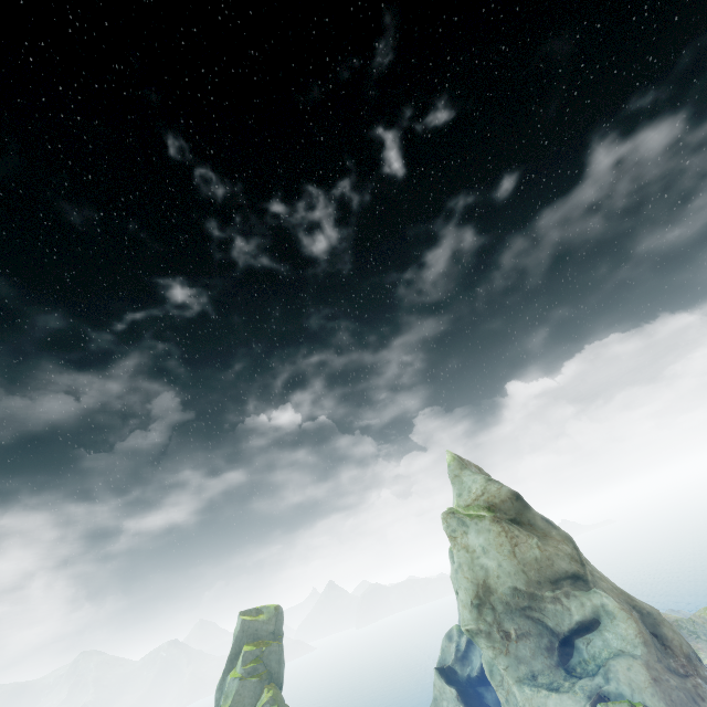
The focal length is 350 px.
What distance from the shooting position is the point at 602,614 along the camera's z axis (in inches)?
1155

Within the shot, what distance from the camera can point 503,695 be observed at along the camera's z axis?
31125 mm

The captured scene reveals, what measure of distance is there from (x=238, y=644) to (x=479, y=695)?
108ft

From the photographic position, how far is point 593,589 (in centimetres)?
3100

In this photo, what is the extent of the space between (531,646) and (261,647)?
38308 mm

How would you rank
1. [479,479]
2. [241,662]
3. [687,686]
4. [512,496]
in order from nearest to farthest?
[687,686] → [512,496] → [479,479] → [241,662]

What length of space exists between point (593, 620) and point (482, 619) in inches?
354

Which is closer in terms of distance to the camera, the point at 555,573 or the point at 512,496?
the point at 555,573

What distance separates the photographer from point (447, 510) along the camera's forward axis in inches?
1538

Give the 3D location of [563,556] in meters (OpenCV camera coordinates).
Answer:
(19.81, 19.08, 33.28)

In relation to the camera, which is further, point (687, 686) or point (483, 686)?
point (483, 686)

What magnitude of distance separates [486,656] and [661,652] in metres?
13.8

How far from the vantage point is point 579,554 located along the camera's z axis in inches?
1337

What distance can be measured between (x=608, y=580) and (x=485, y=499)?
11.9 meters

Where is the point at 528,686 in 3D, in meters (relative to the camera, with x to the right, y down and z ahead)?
(13.96, 26.56, 28.19)

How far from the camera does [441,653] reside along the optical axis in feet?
159

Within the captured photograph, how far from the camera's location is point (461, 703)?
135 ft

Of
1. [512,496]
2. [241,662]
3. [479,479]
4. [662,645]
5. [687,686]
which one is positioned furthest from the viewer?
[241,662]

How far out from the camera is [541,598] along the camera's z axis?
31.5 meters

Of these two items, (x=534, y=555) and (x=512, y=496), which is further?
(x=512, y=496)

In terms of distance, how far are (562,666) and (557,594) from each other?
4.98 meters

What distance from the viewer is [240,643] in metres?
50.9

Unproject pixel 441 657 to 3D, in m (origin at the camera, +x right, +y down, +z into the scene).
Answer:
(11.96, 41.46, 48.16)
